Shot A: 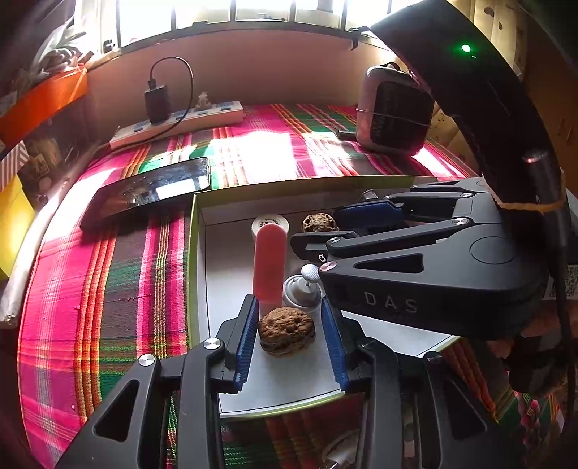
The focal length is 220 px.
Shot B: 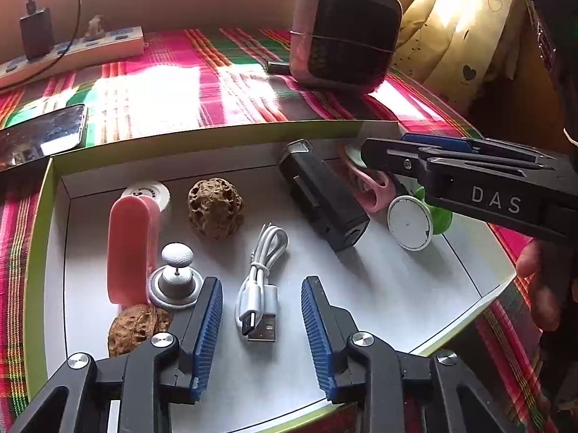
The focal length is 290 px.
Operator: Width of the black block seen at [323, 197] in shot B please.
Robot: around 0.028 m
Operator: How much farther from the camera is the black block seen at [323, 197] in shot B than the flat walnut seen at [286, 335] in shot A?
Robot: 0.043 m
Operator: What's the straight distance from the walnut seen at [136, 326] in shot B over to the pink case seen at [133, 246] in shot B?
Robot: around 0.032 m
